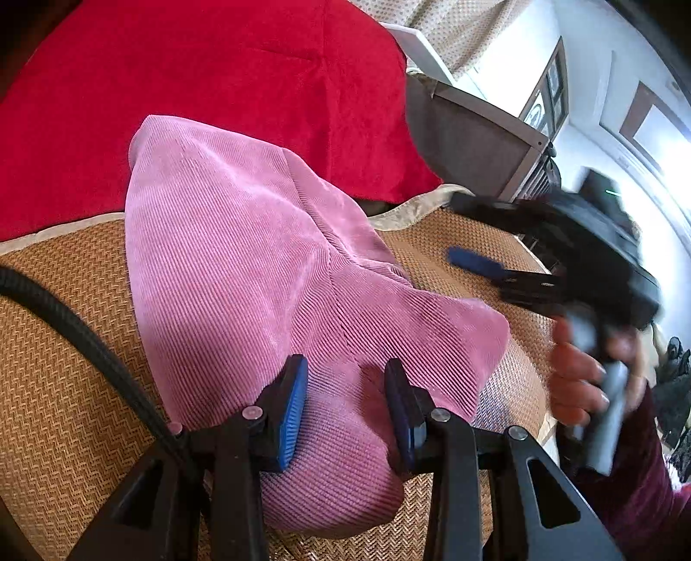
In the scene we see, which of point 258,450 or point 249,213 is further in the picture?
point 249,213

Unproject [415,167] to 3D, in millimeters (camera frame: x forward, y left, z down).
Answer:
(625, -188, -343)

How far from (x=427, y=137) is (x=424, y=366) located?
0.898 meters

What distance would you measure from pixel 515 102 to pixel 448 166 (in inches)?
72.66

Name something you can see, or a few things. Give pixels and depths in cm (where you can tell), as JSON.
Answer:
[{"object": "black cable", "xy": [77, 332]}, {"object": "dark red sleeve", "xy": [639, 496]}, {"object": "pink corduroy garment", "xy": [242, 268], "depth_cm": 13.3}]

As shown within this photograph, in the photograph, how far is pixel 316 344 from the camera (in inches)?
5.22

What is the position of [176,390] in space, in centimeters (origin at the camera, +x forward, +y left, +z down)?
(9.6, 7.5, 4.2)

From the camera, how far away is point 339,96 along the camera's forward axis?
420mm

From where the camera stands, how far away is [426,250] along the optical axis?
1.790 ft

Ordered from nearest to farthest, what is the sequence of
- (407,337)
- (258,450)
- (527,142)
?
(258,450) < (407,337) < (527,142)

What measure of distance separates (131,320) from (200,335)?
0.362 feet

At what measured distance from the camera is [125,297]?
16.3 cm

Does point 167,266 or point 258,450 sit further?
point 167,266

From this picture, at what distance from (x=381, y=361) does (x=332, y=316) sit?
0.119 feet

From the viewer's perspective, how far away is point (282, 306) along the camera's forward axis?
0.132 m

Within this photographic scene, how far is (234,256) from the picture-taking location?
0.444 ft

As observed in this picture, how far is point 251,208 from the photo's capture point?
0.532 ft

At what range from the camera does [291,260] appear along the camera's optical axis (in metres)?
0.152
